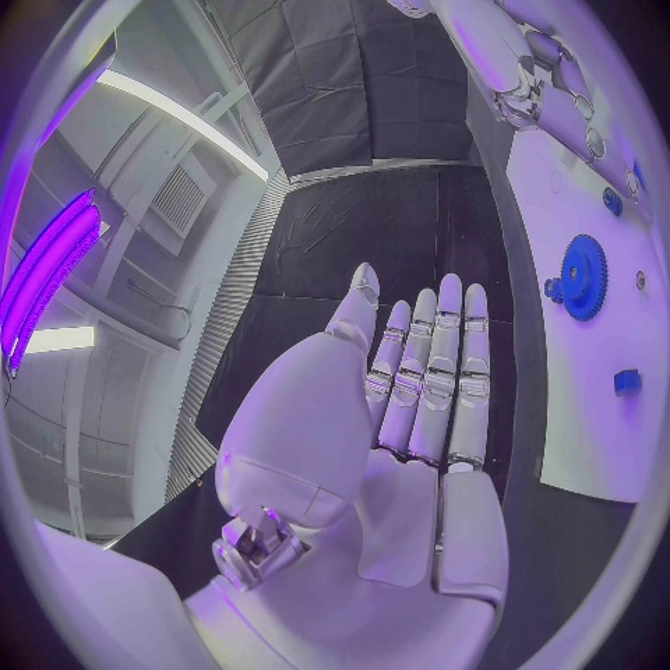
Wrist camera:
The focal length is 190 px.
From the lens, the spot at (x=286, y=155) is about 109.4cm away.
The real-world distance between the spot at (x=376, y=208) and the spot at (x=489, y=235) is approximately 58.1cm.
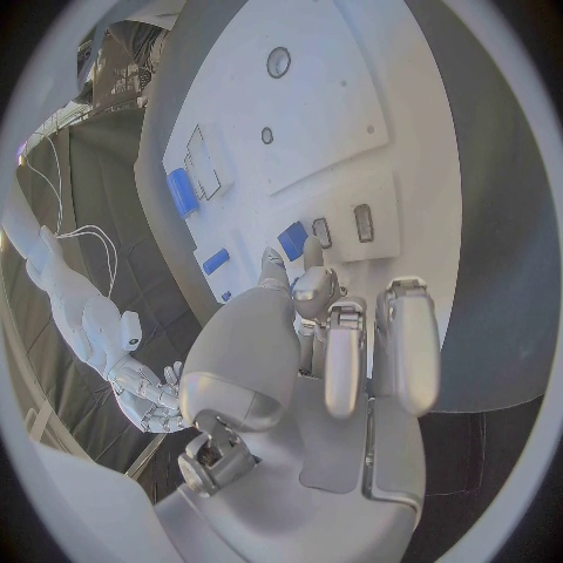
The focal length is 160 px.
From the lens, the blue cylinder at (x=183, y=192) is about 20.1cm away.
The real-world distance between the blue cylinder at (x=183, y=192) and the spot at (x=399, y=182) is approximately 27.0cm.
